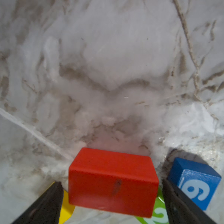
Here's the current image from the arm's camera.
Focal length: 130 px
**Question:** The gripper should point straight at the red slab at x=113, y=180. How far must it move in each in-plane direction? Tell me briefly.
**Answer:** Jog 0 millimeters right and 15 millimeters up.

